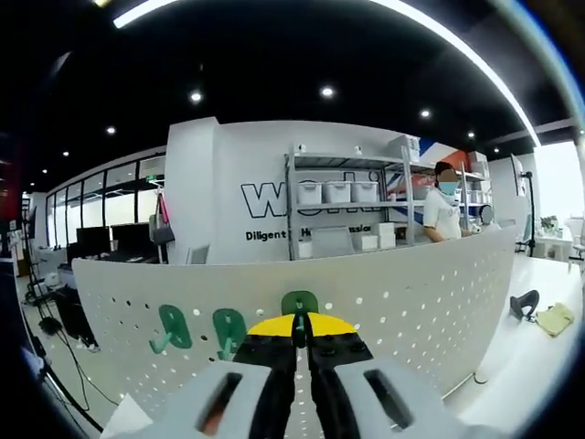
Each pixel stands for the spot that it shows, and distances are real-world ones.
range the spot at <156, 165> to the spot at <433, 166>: 4.59 meters
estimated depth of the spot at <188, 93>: 1.97 meters
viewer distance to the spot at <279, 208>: 2.55 meters
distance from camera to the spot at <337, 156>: 2.06 meters
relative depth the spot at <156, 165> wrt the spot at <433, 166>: 0.36 meters
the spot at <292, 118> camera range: 2.55 meters
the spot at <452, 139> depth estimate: 2.93 meters
